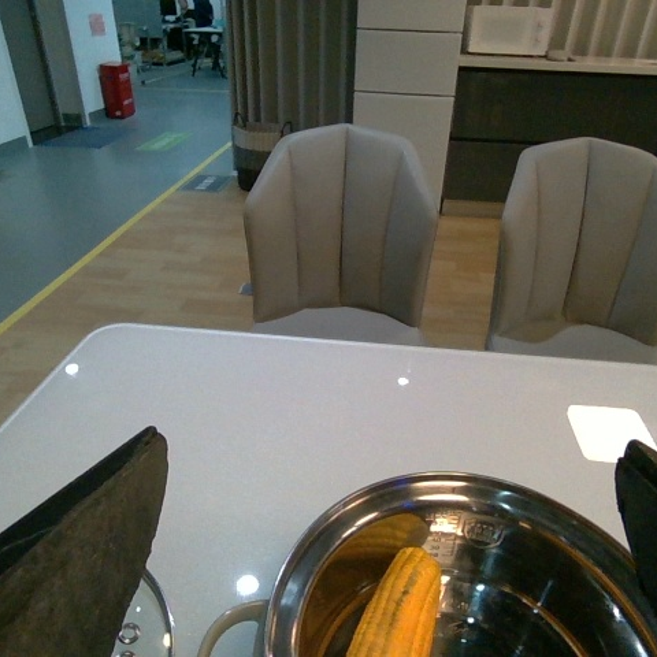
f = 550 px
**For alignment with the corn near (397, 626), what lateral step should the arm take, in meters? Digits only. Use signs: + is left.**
-0.026

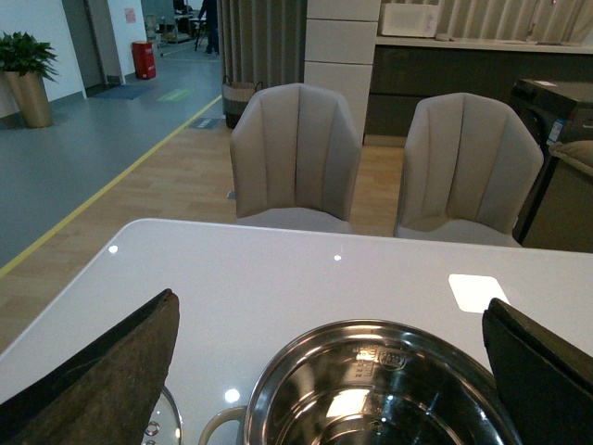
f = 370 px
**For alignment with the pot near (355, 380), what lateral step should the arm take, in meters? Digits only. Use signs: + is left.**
-0.056

